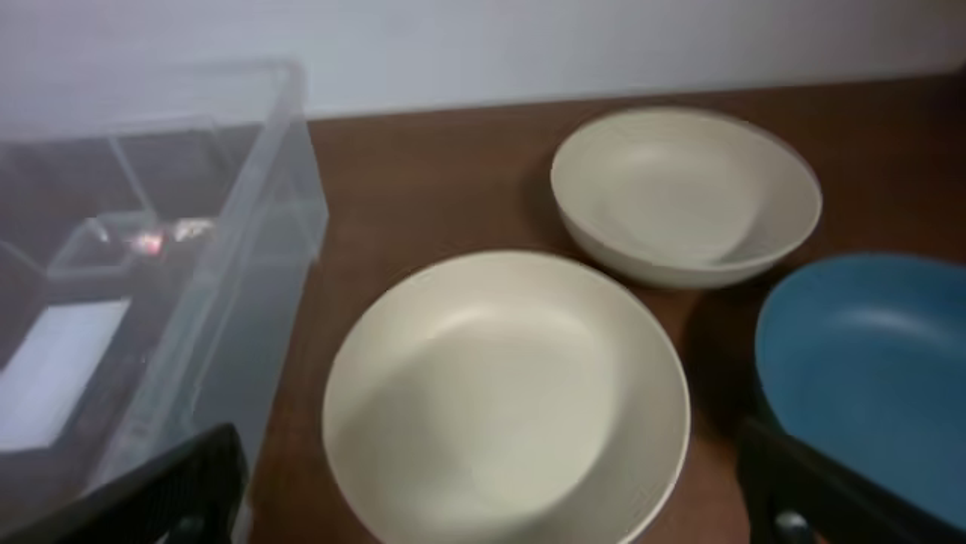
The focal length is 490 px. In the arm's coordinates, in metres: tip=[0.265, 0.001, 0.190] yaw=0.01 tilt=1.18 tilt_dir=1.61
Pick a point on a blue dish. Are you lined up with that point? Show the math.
Blue dish: at (861, 339)
Where the gripper would land if it went straight down: below the image
Gap right in the image ≈ 0.244 m
Gap up in the image ≈ 0.153 m
Image right, in the arm's axes = (cos(yaw), sin(yaw)) = (cos(0.01), sin(0.01)) = (1.000, 0.010)
Image up, in the arm's axes = (-sin(yaw), cos(yaw)) = (-0.010, 1.000)
Move = gap right * image right + gap up * image up = 0.244 * (1.000, 0.010) + 0.153 * (-0.010, 1.000) = (0.242, 0.155) m
Target = tip + move = (0.265, 0.001) + (0.242, 0.155) = (0.507, 0.156) m
Distance to move = sqrt(0.242^2 + 0.155^2) = 0.287 m
Lined up (within 0.02 m)? 0.287 >= 0.02, so no
